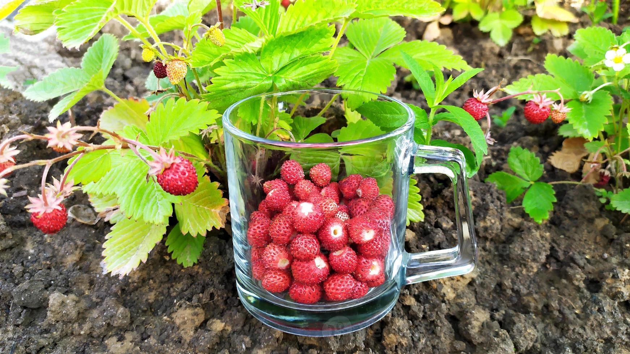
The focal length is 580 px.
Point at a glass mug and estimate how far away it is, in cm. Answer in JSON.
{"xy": [344, 162], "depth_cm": 25.6}
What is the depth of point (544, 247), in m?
0.35
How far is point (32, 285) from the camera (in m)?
0.30
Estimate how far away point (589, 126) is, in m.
0.34
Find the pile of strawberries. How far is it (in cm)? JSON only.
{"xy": [320, 235], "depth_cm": 25.7}
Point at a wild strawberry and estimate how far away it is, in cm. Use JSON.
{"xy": [310, 270], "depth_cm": 25.3}
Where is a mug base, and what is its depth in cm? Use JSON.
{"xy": [318, 317], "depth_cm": 27.1}
